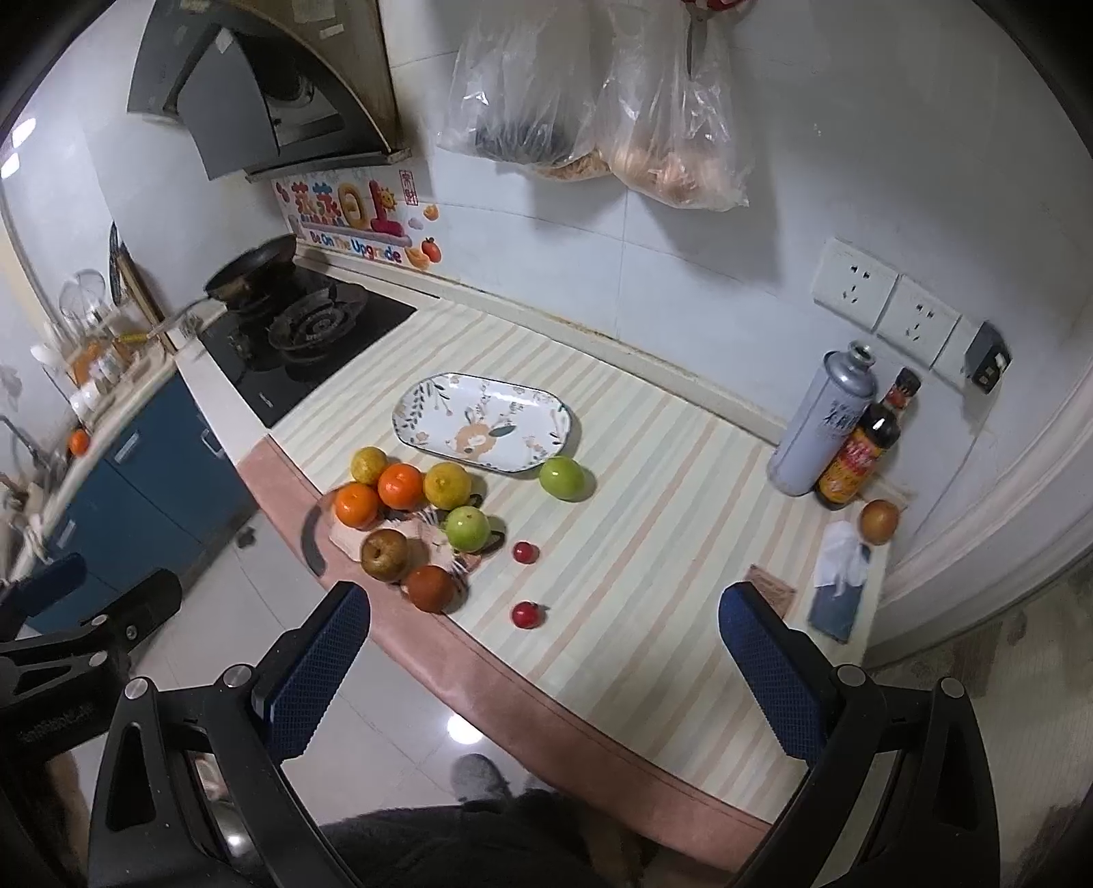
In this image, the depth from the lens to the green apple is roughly 484 mm.
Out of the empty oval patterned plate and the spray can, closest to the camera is the spray can.
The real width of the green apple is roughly 56 mm.
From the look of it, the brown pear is 461 mm from the camera.
